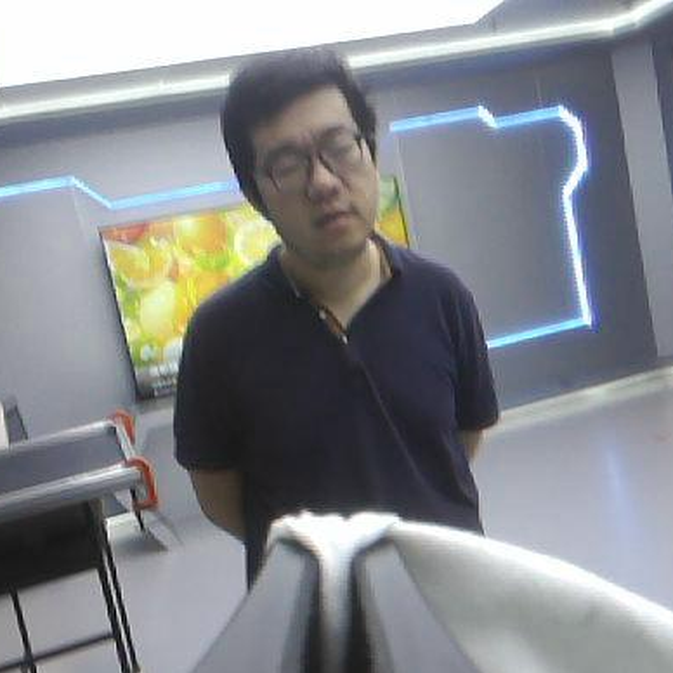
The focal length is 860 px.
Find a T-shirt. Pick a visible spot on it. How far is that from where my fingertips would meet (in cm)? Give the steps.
Where the fingertips would meet: pixel (342, 598), depth ≈ 12.0 cm
T-shirt: pixel (332, 424), depth ≈ 107.9 cm
Forward = object depth − fingertip depth = 107.9 − 12.0 = 95.9 cm
Right of the fingertips ≈ 0.0 cm
Down from the fingertips ≈ 3.2 cm
Total distance = √(forward² + right² + down²) = √(95.9² + 0.0² + 3.2²) = 96.0 cm
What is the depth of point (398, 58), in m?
5.441
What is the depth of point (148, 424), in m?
5.257
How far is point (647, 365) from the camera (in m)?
6.156
